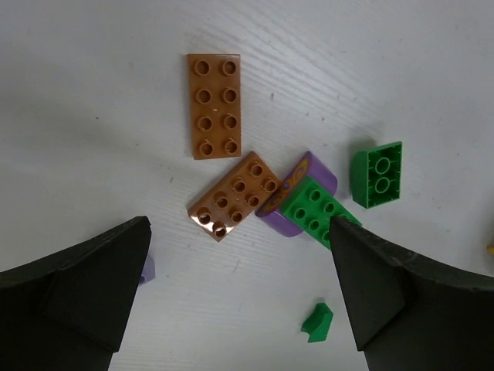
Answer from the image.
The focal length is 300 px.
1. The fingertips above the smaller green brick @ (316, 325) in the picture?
Yes.
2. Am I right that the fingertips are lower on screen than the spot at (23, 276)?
No.
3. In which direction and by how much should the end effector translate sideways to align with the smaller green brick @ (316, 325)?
Should be 6.9cm to the right.
